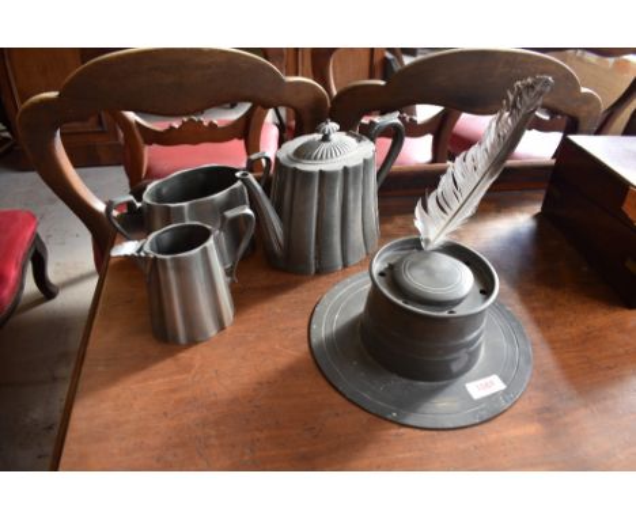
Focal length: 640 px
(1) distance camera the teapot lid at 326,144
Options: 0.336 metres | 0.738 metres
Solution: 0.738 metres
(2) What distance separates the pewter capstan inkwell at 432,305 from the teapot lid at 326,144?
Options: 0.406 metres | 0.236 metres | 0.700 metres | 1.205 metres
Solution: 0.236 metres
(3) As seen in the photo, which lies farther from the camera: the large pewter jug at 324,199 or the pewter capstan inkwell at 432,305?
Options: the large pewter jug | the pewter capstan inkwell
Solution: the large pewter jug
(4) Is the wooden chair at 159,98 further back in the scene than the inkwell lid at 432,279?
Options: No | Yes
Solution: Yes
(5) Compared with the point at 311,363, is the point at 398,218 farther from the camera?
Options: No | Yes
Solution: Yes
